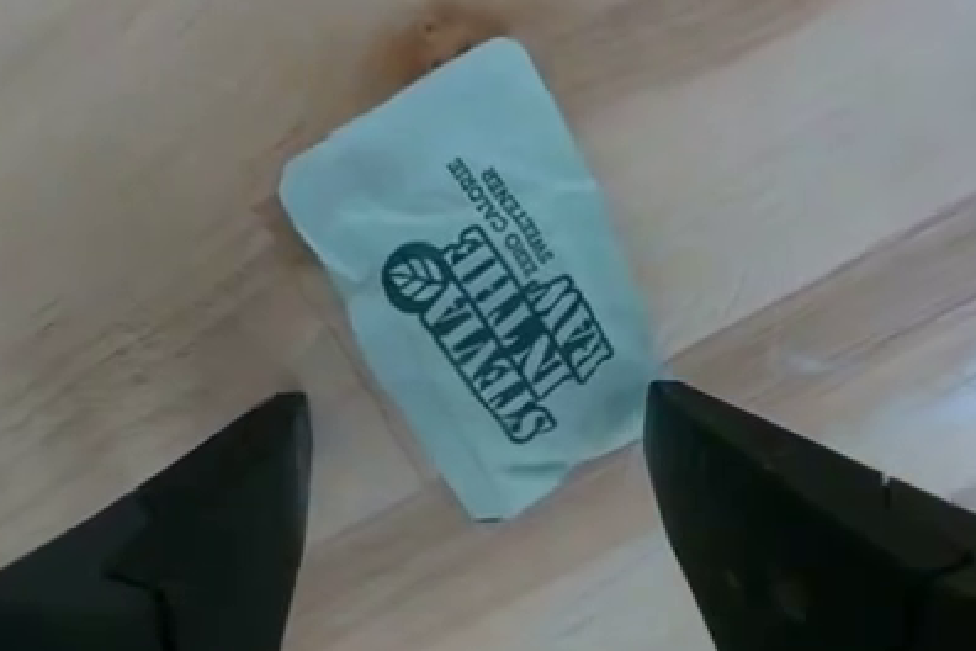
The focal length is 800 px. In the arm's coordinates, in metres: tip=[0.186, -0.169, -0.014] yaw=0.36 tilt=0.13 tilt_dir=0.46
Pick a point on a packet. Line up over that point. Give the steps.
Packet: at (471, 279)
Spot straight below the gripper: (472, 409)
Offset right in the picture ≈ -0.002 m
Offset up in the picture ≈ 0.022 m
Picture right, in the arm's axes = (cos(yaw), sin(yaw)) = (cos(0.36), sin(0.36)) = (0.936, 0.352)
Picture up, in the arm's axes = (-sin(yaw), cos(yaw)) = (-0.352, 0.936)
Move = offset right × picture right + offset up × picture up = -0.002 × (0.936, 0.352) + 0.022 × (-0.352, 0.936) = (-0.010, 0.020) m
Target = tip + move = (0.186, -0.169) + (-0.010, 0.020) = (0.176, -0.149) m
Length of the move = √((-0.010)² + 0.020²) = 0.022 m
Lined up already (within 0.02 m)? 0.022 ≥ 0.02, so no
